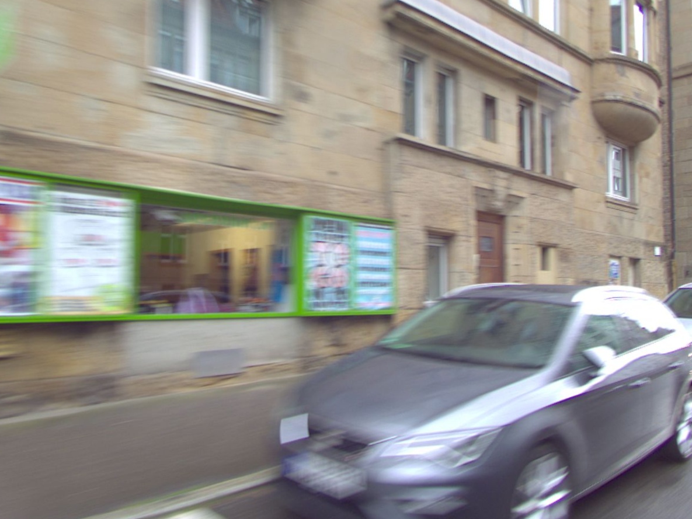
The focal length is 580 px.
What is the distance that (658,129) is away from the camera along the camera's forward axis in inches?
681

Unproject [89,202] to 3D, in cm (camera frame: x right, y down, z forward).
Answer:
(-262, -56, 578)

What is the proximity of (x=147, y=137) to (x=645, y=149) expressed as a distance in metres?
14.7

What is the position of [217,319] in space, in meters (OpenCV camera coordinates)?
(-1.57, 0.70, 6.96)

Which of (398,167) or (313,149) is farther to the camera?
(398,167)

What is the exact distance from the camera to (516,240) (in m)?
11.7

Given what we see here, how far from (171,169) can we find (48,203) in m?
1.49

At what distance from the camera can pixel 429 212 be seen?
968 centimetres

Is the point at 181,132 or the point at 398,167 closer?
the point at 181,132

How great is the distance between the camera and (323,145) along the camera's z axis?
8366 millimetres

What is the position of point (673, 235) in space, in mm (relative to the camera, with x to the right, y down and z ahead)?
(10965, -763, 20200)

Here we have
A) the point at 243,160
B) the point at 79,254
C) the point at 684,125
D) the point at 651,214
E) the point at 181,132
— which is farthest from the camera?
the point at 684,125

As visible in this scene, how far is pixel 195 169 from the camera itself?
6842 millimetres

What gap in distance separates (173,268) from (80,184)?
669 centimetres

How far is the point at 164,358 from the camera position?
6.45 m

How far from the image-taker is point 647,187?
16567 millimetres

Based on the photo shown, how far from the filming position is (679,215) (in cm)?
2002

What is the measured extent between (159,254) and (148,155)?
5989mm

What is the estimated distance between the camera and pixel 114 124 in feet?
20.5

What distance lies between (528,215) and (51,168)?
901 centimetres

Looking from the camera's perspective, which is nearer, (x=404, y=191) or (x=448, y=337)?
(x=448, y=337)

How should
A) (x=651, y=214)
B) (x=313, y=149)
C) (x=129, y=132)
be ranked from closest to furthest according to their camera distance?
(x=129, y=132) → (x=313, y=149) → (x=651, y=214)

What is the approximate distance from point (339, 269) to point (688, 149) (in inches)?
661
